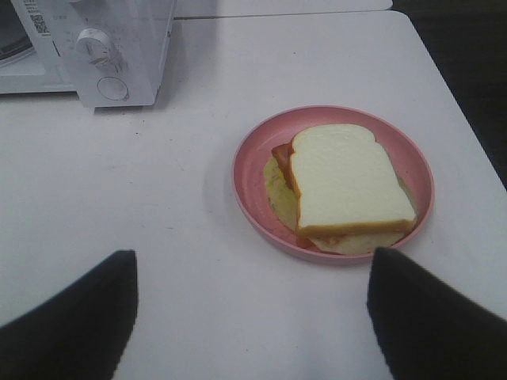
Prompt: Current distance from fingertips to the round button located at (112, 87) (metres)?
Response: About 0.436 metres

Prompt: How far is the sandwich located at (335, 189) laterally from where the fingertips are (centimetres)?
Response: 8.5 centimetres right

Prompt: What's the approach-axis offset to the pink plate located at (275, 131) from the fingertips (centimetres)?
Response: About 36.8 centimetres

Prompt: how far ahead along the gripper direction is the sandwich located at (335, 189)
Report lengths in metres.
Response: About 0.249 metres

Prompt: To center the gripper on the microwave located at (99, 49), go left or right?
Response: Left

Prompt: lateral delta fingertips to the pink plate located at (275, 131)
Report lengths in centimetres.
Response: 3.5 centimetres right

